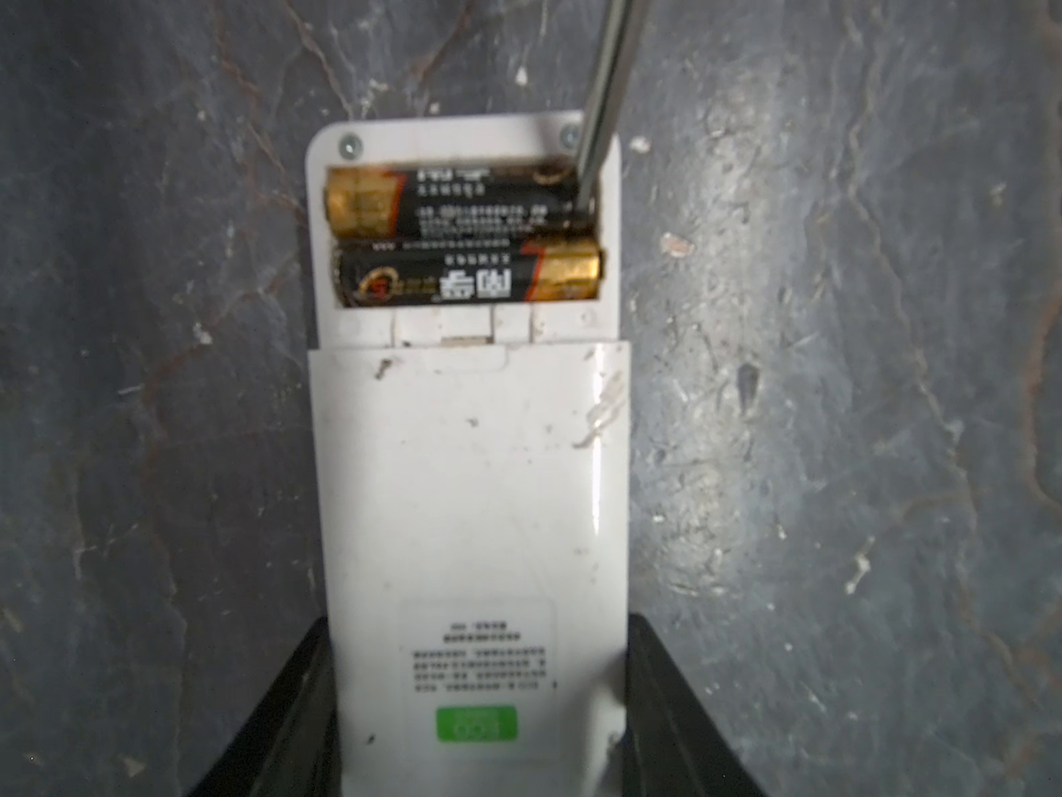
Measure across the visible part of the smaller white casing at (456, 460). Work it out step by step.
Real span: about 5.4 cm
Edges: (316, 463), (628, 458)
Span in the image = sqrt((628 - 316)^2 + (463 - 458)^2) = 312 px
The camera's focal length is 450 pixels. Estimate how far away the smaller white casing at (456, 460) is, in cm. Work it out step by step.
Distance = focal length * real span / span in the image = 450 * 5.4 / 312 = 7.8 cm
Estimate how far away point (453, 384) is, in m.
0.08
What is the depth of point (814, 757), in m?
0.10
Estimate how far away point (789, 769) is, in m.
0.10
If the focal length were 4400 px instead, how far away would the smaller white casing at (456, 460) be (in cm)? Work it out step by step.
Distance = focal length * real span / span in the image = 4400 * 5.4 / 312 = 76.2 cm
